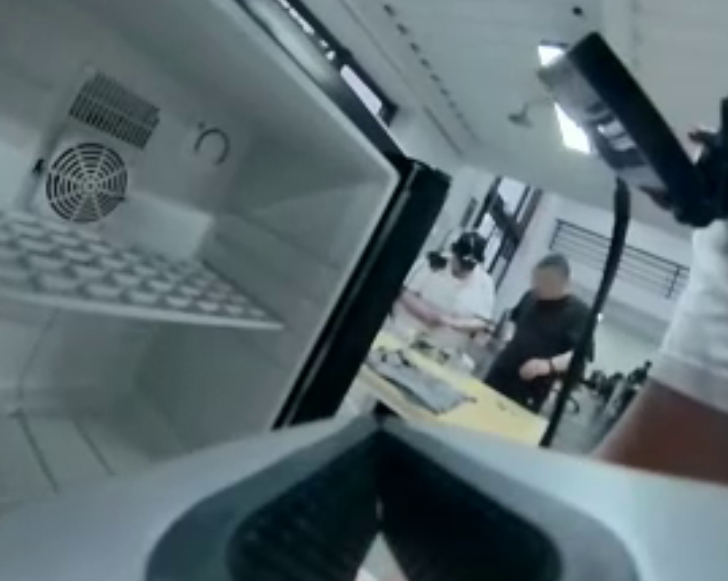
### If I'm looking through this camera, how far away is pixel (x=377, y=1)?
247.2cm

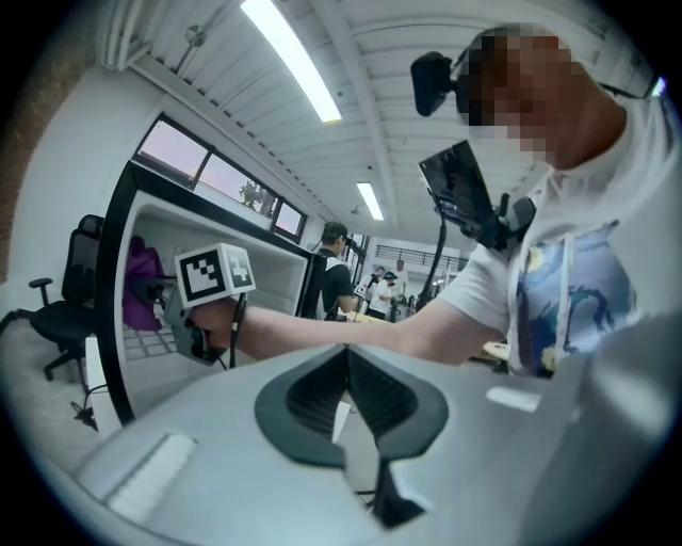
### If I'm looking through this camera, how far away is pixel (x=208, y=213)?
14.2cm

